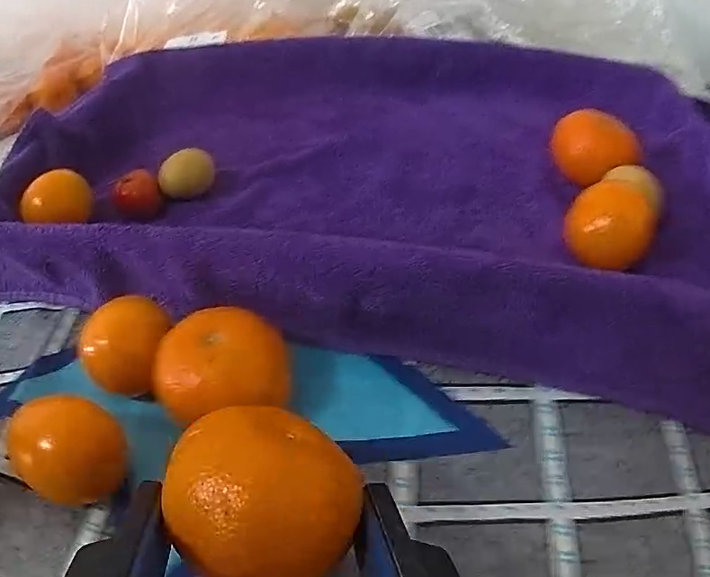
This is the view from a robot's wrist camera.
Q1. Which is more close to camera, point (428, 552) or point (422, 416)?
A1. Point (428, 552).

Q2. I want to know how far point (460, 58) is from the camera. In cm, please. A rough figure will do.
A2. 30 centimeters.

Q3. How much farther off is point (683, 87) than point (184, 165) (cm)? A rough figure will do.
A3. 10 centimeters.

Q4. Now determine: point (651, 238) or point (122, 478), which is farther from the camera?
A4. Point (651, 238).

